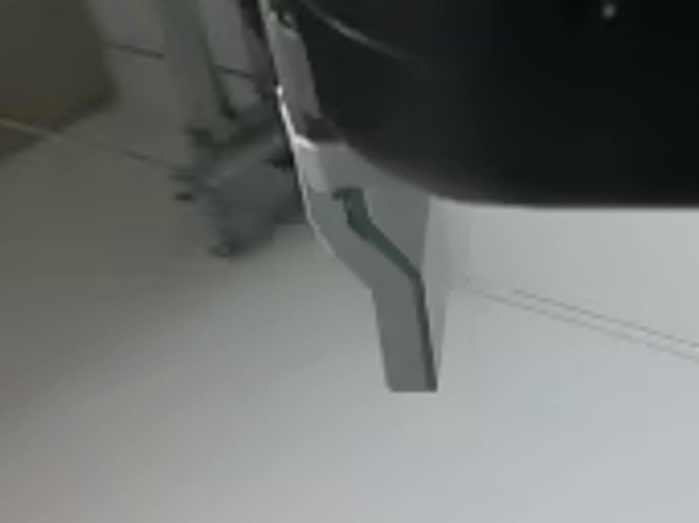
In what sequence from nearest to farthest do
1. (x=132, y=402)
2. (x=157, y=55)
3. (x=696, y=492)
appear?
(x=696, y=492)
(x=132, y=402)
(x=157, y=55)

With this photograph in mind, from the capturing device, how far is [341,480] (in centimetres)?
161.4

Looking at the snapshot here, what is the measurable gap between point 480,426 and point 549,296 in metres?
0.274

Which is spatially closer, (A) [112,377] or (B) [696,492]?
(B) [696,492]

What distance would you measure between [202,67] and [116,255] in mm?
400

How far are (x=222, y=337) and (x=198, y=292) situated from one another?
0.153 meters

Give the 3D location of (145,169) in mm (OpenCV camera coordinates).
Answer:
(-389, -178, 2524)

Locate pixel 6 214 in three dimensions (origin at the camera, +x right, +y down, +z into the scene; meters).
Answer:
(-0.628, -0.086, 2.468)

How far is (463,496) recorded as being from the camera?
1.542 meters

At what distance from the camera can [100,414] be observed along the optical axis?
6.057 feet

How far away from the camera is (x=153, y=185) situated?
96.73 inches

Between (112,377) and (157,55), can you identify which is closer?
(112,377)

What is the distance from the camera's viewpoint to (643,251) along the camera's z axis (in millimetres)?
1652

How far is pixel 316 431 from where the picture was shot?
1713 millimetres

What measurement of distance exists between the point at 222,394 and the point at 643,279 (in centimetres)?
62.1

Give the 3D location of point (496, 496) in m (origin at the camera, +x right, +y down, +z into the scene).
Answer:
(0.180, 0.292, 1.530)

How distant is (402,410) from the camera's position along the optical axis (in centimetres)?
171.0

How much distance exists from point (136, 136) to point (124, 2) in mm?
273

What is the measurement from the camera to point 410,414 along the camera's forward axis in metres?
1.701

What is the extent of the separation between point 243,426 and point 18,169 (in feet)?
3.573

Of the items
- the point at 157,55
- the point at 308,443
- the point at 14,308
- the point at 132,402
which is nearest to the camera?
the point at 308,443

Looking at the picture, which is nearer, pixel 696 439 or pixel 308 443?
pixel 696 439

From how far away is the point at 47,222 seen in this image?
240.3 cm
